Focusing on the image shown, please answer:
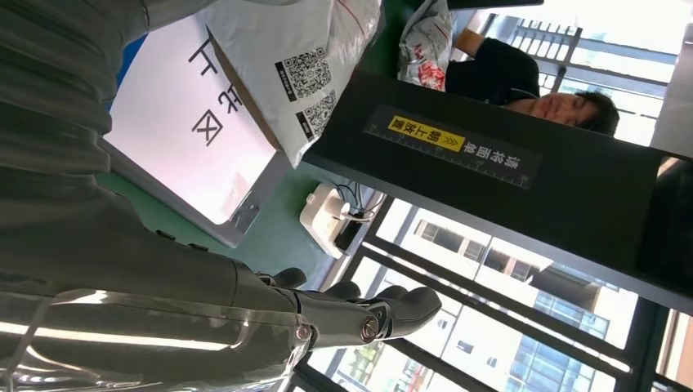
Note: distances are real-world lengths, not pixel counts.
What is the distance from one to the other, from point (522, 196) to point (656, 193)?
0.12m

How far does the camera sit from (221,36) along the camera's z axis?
311mm

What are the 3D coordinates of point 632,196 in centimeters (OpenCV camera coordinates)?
(28.5, -0.4, 34.5)

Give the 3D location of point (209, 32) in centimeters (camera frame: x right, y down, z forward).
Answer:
(-12.2, -15.1, 31.3)

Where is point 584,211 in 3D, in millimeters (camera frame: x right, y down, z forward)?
(241, 11, 352)

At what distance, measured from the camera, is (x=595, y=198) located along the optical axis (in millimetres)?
353

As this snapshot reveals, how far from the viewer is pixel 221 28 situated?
30.8 centimetres

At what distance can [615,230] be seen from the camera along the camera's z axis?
13.26 inches

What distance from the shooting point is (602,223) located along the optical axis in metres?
0.34

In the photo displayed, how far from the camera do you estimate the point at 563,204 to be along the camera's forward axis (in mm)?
359

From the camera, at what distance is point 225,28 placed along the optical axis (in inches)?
12.18

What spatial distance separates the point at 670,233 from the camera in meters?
0.33

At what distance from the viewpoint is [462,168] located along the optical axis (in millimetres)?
405
